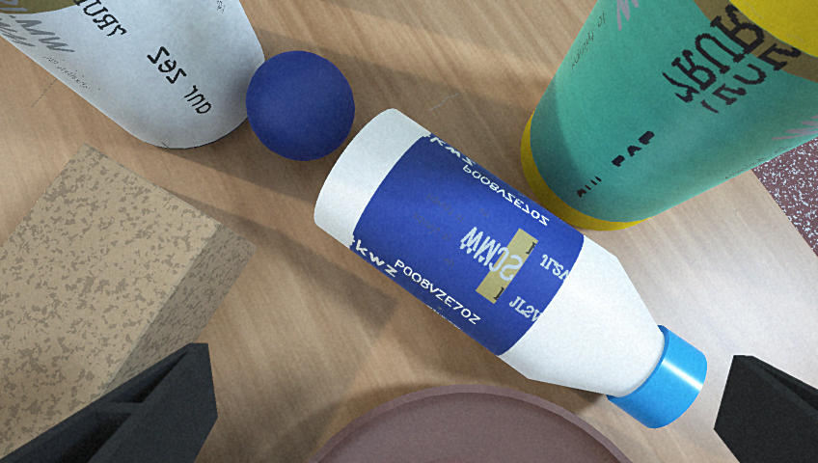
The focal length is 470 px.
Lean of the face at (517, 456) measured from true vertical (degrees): 66 degrees
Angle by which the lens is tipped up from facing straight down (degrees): 13 degrees
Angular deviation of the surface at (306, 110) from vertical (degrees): 54 degrees
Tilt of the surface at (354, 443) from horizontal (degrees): 38 degrees
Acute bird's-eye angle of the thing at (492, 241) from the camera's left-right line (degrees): 36 degrees
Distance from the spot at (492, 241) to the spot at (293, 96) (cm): 8 cm
